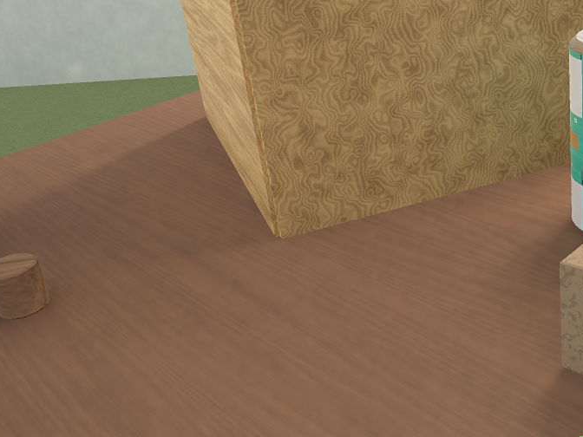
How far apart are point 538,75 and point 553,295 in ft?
0.624

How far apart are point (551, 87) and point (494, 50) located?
0.056 meters

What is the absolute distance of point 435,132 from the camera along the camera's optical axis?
1.847 ft

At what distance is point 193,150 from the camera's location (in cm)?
76.4

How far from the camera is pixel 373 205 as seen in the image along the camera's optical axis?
0.573 meters

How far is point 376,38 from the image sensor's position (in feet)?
1.727

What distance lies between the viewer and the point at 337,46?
522 mm

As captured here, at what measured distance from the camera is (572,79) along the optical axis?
465 millimetres

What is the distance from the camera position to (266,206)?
0.572 metres

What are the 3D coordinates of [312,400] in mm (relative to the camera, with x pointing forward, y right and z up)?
(399, 11, -90)

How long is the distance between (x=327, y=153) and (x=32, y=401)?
0.798 feet

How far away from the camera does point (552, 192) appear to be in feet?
1.838

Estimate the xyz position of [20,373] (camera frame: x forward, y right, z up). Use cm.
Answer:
(46.6, -15.4, -8.8)

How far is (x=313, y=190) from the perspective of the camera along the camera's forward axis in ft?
1.827

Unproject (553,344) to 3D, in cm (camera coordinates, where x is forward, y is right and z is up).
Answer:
(40.6, 13.3, -6.4)

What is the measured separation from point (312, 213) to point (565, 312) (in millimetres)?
227
